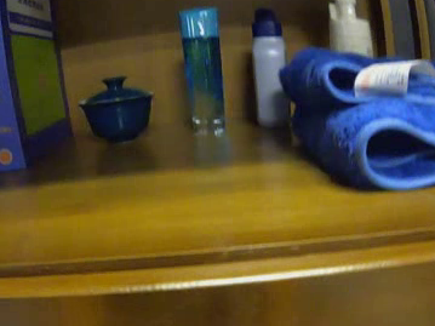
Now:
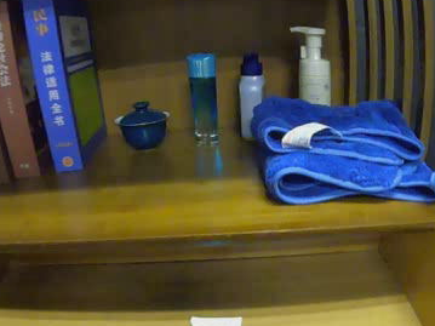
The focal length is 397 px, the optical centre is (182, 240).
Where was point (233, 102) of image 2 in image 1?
[243, 77]
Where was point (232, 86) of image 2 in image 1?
[241, 56]
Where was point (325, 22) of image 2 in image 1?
out of view
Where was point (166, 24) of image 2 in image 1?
out of view
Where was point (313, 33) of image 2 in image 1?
out of view
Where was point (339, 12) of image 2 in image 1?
out of view
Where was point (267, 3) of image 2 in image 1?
out of view
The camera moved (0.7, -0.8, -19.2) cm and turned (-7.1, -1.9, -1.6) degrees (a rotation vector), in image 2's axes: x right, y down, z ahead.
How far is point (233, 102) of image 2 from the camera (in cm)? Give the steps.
In image 1: (243, 77)
Lens distortion: too large to triangulate
Estimated depth ~ 60.0 cm
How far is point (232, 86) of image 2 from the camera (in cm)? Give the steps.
In image 1: (241, 56)
Lens distortion: too large to triangulate
Estimated depth ~ 58.6 cm
